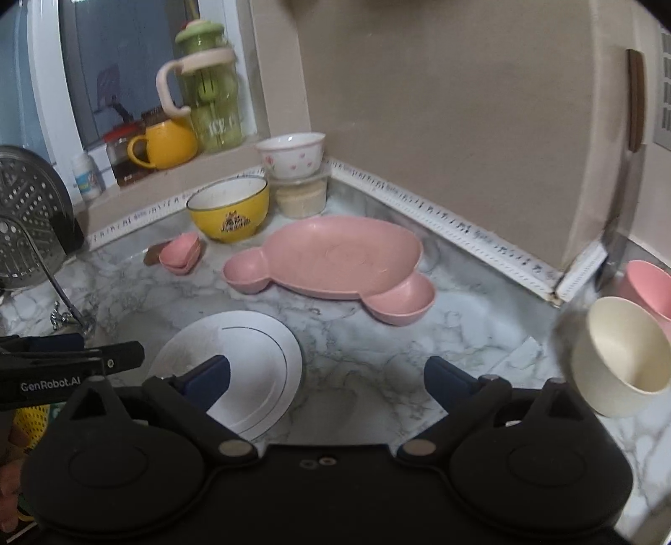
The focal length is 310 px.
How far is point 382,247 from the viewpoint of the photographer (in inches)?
15.38

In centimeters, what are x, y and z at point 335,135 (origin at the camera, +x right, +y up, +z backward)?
(1.2, 24.7, -47.4)

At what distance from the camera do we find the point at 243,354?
0.288m

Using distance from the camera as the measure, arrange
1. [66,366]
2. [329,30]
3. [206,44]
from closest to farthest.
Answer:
[66,366]
[329,30]
[206,44]

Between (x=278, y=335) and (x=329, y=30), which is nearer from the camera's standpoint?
(x=278, y=335)

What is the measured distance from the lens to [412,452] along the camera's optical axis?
0.181 ft

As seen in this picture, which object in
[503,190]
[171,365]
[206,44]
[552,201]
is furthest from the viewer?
[206,44]

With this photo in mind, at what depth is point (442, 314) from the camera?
0.307m

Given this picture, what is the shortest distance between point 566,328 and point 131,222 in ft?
2.130

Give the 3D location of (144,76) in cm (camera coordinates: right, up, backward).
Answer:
(-33.9, 38.5, -40.6)

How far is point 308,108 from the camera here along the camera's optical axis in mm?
512

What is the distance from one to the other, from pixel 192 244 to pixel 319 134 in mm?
269

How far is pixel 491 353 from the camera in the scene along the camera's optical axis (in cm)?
25.8

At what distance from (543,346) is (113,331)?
0.503m

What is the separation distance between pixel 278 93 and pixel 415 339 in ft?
1.536

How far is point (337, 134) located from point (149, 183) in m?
0.328

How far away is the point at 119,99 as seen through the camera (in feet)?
1.302

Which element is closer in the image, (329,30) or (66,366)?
(66,366)

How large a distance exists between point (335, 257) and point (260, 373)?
0.189 metres

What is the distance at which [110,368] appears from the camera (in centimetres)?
15.3

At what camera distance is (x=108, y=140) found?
40.2cm

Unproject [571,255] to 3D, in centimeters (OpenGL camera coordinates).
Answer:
(22.1, 2.7, -22.0)

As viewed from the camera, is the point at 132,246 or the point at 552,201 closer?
the point at 552,201
